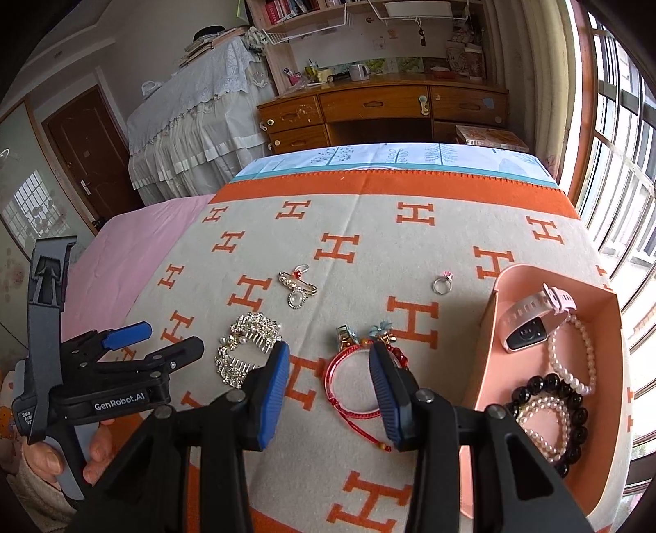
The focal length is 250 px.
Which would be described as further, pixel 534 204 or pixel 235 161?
pixel 235 161

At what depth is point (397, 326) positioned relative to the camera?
20.3 centimetres

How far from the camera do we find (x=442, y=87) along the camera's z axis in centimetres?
69.9

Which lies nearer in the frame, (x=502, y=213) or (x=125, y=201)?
(x=502, y=213)

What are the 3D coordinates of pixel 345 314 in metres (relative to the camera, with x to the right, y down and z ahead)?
(0.015, 0.029, 0.223)

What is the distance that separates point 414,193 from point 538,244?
0.587ft

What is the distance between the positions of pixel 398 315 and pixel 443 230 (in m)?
0.122

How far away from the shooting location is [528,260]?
0.203 m

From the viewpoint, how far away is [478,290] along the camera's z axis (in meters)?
0.202

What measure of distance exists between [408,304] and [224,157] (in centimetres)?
143.6

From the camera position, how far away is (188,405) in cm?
19.6

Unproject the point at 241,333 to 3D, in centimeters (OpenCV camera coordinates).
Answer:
(-8.5, 4.9, 23.1)

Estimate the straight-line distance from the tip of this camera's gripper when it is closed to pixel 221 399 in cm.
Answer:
6.7

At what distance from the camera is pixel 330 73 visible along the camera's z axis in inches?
43.43

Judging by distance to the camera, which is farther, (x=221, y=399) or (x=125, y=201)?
(x=125, y=201)

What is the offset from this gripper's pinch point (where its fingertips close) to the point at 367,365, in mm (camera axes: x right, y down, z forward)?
(29, 29, 58)

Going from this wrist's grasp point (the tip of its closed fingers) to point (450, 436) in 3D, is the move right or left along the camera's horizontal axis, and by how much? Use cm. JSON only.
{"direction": "right", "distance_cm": 3.3}

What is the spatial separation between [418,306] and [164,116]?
6.560 feet

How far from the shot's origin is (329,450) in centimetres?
15.2

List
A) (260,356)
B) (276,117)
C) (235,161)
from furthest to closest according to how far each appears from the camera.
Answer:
(235,161) → (276,117) → (260,356)

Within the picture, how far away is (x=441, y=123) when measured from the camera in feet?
2.706

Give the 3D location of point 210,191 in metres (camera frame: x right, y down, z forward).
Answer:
(-0.784, -0.603, 1.447)

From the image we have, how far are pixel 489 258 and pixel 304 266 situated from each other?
0.199 metres

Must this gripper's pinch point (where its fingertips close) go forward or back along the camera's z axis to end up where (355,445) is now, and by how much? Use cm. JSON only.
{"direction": "forward", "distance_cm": 2.1}

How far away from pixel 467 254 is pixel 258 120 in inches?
54.53

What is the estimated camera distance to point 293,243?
0.306m

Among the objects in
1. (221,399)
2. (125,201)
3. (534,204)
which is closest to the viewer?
(221,399)
